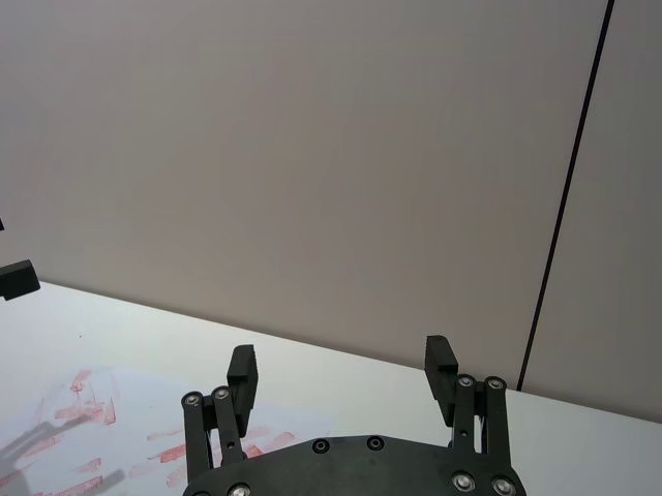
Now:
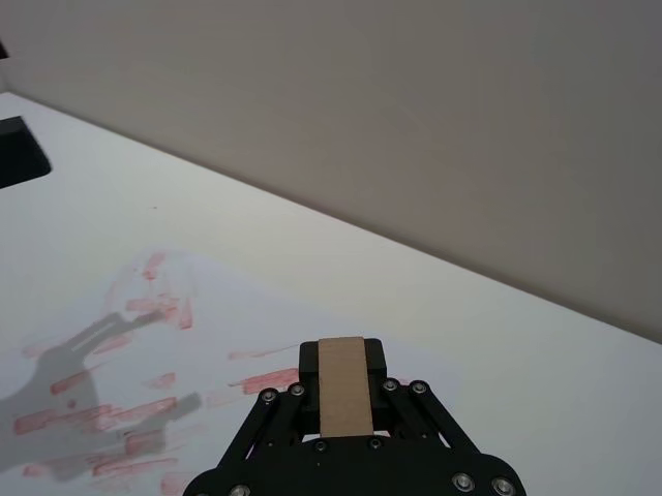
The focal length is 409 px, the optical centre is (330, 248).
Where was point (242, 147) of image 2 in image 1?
[156, 281]
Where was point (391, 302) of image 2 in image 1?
[275, 380]
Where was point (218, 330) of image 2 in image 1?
[138, 420]
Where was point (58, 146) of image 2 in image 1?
out of view
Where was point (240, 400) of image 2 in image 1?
[158, 467]
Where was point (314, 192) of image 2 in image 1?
[215, 309]
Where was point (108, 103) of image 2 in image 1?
[35, 256]
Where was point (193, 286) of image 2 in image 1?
[116, 391]
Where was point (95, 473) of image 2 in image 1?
out of view
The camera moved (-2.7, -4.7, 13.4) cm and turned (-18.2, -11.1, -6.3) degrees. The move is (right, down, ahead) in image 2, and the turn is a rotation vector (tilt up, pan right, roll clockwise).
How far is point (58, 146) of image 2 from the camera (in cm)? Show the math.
In image 1: out of view, so can't triangulate
Depth by eye ≈ 48.7 cm
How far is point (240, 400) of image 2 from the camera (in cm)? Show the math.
In image 1: (158, 467)
Lens distortion: small
Without the rotation = (158, 467) rotated by (18.2, 11.1, 6.3) degrees = (245, 300)
Shift in y = 300 - 400 = -100 px
Pixels from centre = 300 - 248 = 52 px
Depth = (focal length · move down - pixels from centre · move ahead) / shift = (409 · (-4.7) - 52 · 13.4) / (-100) = (-1922.3 - 696.8) / (-100) = -2619.1 / (-100) = 26.2 cm
